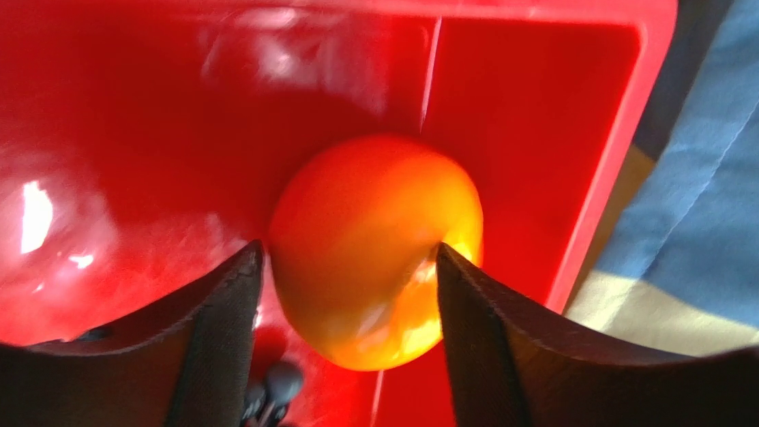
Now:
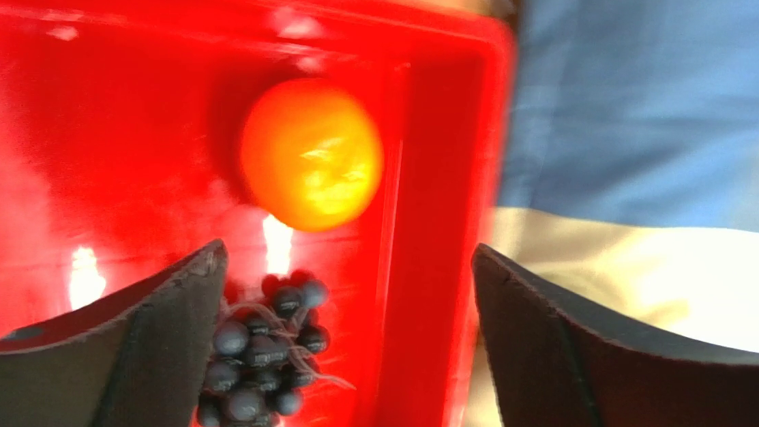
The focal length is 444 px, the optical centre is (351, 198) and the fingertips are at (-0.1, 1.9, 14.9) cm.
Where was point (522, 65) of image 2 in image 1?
[695, 85]
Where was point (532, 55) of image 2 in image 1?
[715, 68]
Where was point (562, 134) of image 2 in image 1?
[727, 195]
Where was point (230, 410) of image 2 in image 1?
out of view
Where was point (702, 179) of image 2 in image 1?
out of view
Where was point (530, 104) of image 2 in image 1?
[692, 144]
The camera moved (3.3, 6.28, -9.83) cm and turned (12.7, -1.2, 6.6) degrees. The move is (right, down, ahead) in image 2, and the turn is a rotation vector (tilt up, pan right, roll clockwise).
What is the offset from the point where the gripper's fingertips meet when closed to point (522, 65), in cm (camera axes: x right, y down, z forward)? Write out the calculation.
Same point in image 1: (695, 85)
Lens distortion: small
With the camera's turn undone = (695, 85) rotated by (-12.7, 1.2, -6.6) degrees = (686, 147)
Shift in x = 686 - 522 = 164 px
Pixels from centre = 686 - 351 = 335 px
Depth = (focal length * move right - pixels from centre * move ahead) / shift = (444 * 3.3 - 335 * (-9.83)) / 164 = (1465.2 - (-3293.05)) / 164 = 4758.25 / 164 = 29.0 cm
Right of the camera = (x - centre x) * depth / focal length = (522 - 351) * 29.0 / 444 = 11.2 cm
Down from the camera = (y - centre y) * depth / focal length = (65 - 198) * 29.0 / 444 = -8.7 cm
Offset = (right, down, depth) - fingertips = (11.2, -8.7, 29.0) - (-0.1, 1.9, 14.9) = (11.3, -10.6, 14.1) cm
If I closed now, would that point be between the fingertips? no
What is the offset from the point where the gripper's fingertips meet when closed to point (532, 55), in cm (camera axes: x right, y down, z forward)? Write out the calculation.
Same point in image 1: (715, 68)
Lens distortion: small
With the camera's turn undone = (715, 68) rotated by (-12.7, 1.2, -6.6) degrees = (701, 129)
Shift in x = 701 - 532 = 169 px
Pixels from centre = 701 - 351 = 350 px
Depth = (focal length * move right - pixels from centre * move ahead) / shift = (444 * 3.3 - 350 * (-9.83)) / 169 = (1465.2 - (-3440.5)) / 169 = 4905.7 / 169 = 29.0 cm
Right of the camera ≈ 12.0 cm
Down from the camera ≈ -9.5 cm
Offset = (right, down, depth) - fingertips = (12.0, -9.5, 29.0) - (-0.1, 1.9, 14.9) = (12.1, -11.4, 14.1) cm
If I closed now, would that point be between the fingertips? no
